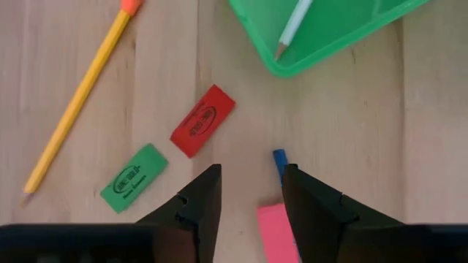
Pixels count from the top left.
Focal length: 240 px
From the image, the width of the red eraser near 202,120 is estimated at 2 cm.
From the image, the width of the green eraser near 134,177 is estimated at 2 cm.
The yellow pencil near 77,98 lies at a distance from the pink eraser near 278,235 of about 17 cm.
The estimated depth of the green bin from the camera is 16 cm.
